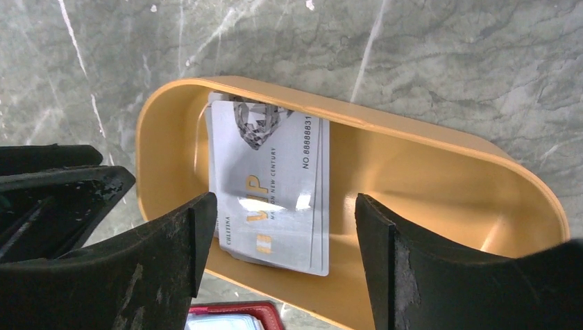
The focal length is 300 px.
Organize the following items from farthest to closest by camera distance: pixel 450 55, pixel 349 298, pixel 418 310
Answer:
pixel 349 298 > pixel 450 55 > pixel 418 310

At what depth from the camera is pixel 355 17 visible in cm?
14.1

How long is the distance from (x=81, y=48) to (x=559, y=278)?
0.832 feet

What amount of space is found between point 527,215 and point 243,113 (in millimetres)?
137

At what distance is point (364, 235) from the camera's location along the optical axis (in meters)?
0.129

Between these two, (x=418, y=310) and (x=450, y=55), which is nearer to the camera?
(x=418, y=310)

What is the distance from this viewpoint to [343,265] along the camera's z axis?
7.02 inches

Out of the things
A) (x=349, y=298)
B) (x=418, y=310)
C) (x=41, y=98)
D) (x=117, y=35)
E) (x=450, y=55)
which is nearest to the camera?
(x=418, y=310)

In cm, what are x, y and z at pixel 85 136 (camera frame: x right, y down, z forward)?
(-15.3, -2.1, 22.4)

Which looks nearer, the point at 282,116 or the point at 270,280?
the point at 282,116

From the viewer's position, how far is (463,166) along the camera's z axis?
143 millimetres

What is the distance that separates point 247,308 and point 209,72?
16.7cm

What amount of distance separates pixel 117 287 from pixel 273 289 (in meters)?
0.102

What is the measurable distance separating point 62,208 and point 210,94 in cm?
8.3

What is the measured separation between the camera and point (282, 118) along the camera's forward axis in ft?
0.442

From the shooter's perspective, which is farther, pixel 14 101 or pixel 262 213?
pixel 14 101

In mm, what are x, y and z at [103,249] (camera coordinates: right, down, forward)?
(-51, 23, 82)

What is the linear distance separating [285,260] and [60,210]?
10.7cm

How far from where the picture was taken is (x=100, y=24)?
0.618 feet

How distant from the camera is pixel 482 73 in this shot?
0.432 ft

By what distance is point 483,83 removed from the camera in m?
0.133

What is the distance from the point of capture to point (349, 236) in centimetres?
17.5

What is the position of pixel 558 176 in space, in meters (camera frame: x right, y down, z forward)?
(0.122, 0.005, 0.135)
